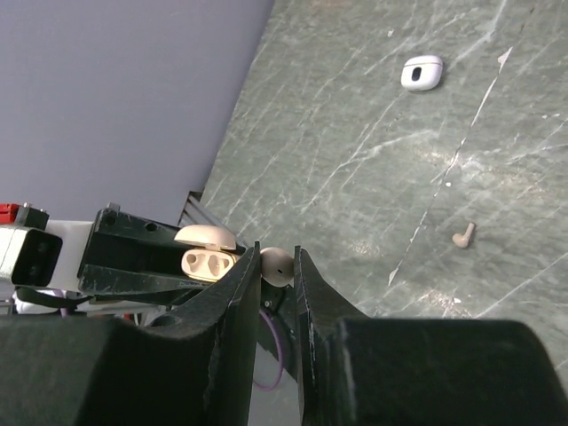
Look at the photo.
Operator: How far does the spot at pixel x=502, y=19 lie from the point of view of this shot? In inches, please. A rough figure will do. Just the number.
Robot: 17
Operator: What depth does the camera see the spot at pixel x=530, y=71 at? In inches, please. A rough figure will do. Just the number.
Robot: 15
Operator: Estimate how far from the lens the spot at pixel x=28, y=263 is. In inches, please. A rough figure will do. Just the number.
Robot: 10
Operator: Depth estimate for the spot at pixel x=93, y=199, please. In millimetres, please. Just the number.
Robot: 708
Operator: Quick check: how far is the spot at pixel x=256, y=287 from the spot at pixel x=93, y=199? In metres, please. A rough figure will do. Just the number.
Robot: 0.72
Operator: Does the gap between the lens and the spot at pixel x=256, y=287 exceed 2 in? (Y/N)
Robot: Y
